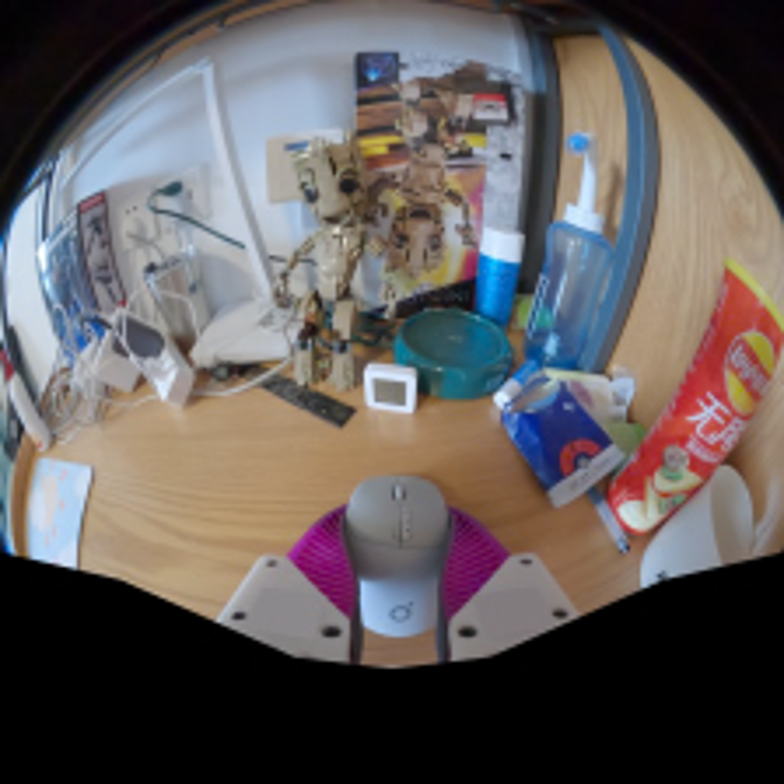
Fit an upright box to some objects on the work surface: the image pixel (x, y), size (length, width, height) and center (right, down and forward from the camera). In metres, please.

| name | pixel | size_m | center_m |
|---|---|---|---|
| blue tissue pack | [547, 425] | [0.110, 0.072, 0.031] | [0.134, 0.038, 0.229] |
| white digital clock | [386, 386] | [0.043, 0.011, 0.044] | [-0.001, -0.001, 0.262] |

